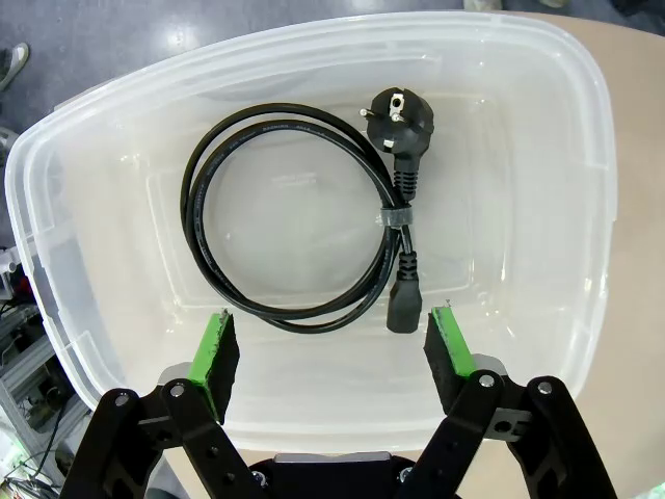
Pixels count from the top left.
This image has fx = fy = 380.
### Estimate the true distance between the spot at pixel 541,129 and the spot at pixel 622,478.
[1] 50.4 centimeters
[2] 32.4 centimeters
[1] 50.4 centimeters

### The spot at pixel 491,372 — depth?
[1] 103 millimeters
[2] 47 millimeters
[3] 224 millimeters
[1] 103 millimeters

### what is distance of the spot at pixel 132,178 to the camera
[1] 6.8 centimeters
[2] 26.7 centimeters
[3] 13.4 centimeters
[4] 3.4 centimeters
[2] 26.7 centimeters

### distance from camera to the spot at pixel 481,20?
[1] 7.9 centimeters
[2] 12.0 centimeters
[2] 12.0 centimeters

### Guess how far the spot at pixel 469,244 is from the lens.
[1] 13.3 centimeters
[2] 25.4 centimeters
[2] 25.4 centimeters

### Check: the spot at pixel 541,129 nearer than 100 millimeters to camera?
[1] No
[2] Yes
[1] No

